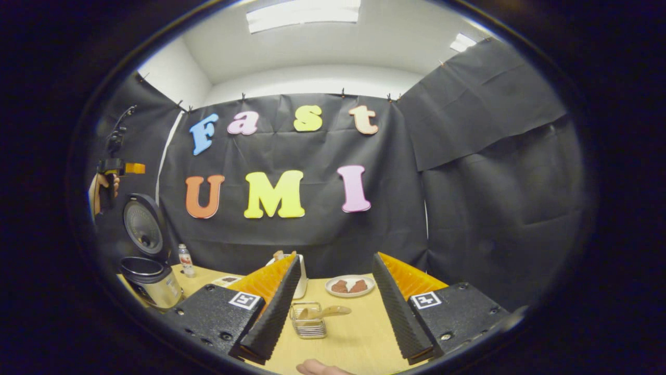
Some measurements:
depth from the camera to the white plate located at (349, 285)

I'd estimate 0.585 m.

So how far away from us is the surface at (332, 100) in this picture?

It's 1.130 m away.

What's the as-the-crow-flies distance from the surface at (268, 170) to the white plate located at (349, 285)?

Roughly 0.821 m in a straight line.

